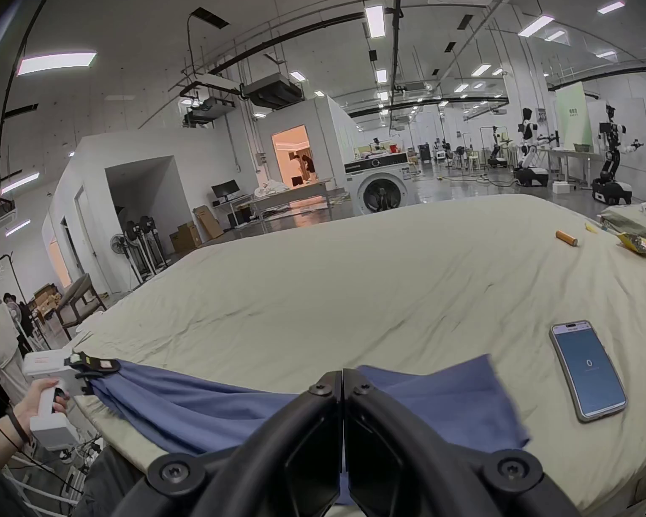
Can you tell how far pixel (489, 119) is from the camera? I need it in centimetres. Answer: The camera is 587.8 cm from pixel (489, 119).
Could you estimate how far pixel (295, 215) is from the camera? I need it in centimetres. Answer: Close to 616.6 cm.
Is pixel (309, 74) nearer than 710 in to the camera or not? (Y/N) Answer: Y.
